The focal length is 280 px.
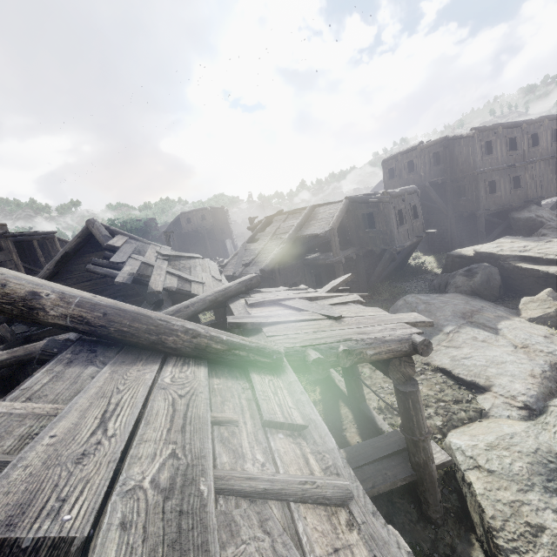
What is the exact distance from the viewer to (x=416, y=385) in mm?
4766

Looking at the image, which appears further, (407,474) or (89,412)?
(407,474)

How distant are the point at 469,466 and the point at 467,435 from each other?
83 cm

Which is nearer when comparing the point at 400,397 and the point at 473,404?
the point at 400,397

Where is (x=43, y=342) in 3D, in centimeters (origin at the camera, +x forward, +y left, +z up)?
(694, 586, -159)

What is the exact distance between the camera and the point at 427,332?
1009 centimetres

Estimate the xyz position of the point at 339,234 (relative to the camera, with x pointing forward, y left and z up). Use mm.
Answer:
(19891, -4382, 3139)

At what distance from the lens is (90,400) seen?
6.23 ft

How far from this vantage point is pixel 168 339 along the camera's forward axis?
120 inches

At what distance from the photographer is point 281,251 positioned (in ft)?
50.6

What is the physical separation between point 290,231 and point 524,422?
12.9m

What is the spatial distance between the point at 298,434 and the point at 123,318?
6.89 ft

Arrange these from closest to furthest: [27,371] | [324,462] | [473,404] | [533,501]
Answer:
[324,462]
[533,501]
[473,404]
[27,371]

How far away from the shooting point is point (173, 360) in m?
3.00

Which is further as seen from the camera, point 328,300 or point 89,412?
point 328,300

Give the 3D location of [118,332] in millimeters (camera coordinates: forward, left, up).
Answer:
(2904, 1665, -567)

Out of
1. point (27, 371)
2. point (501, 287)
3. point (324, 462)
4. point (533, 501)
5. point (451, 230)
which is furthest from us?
point (451, 230)

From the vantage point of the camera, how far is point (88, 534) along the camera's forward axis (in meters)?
1.08

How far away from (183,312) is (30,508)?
17.8ft

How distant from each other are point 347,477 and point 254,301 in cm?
484

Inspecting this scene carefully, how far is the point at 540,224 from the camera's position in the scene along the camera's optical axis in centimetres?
1823

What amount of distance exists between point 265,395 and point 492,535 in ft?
15.6

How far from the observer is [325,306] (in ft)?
19.4
